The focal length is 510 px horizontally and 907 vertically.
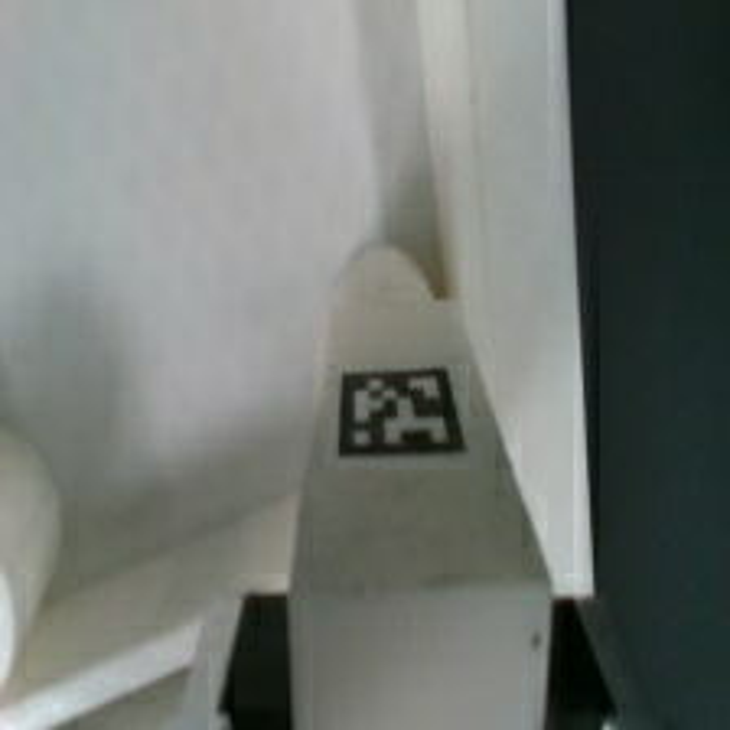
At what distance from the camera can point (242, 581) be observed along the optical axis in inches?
5.58

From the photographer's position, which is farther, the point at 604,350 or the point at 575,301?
the point at 604,350

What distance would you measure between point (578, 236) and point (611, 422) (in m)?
0.037

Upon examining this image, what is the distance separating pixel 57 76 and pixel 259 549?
0.087 meters

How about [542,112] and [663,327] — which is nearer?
[542,112]

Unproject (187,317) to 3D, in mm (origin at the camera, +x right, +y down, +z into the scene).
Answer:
(-51, -7, 144)

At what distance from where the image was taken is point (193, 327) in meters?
0.145

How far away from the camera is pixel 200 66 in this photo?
0.132m

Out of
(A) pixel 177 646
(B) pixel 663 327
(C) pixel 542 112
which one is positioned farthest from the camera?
(B) pixel 663 327

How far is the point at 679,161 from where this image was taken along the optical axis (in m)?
0.147

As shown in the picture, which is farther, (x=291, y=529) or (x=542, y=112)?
(x=291, y=529)

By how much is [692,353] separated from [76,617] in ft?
0.620

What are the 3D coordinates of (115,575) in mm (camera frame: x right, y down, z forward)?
(-77, 37, 157)

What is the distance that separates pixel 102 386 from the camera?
146 mm

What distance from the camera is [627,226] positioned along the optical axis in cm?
15.0

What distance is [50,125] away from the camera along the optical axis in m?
0.132

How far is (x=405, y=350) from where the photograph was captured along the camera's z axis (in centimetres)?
9.9

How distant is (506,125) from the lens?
0.376 ft

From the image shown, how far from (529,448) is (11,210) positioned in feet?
0.455

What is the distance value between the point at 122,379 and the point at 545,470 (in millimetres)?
116

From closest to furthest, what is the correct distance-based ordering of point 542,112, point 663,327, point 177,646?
point 542,112 → point 177,646 → point 663,327

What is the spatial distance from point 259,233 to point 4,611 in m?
0.084

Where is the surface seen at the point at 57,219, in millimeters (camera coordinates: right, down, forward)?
(-83, -21, 137)
